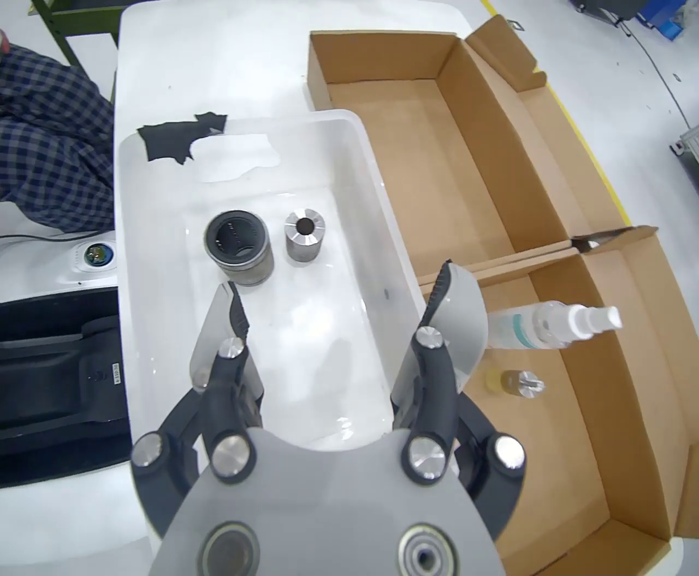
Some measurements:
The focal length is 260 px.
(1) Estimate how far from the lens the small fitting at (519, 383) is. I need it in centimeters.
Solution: 23.8 cm
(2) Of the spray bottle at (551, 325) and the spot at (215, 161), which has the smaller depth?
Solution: the spray bottle at (551, 325)
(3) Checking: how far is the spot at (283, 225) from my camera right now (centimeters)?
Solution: 29.0 cm
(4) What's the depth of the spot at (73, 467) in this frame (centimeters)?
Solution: 38.8 cm
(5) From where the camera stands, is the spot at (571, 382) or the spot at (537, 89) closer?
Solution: the spot at (571, 382)
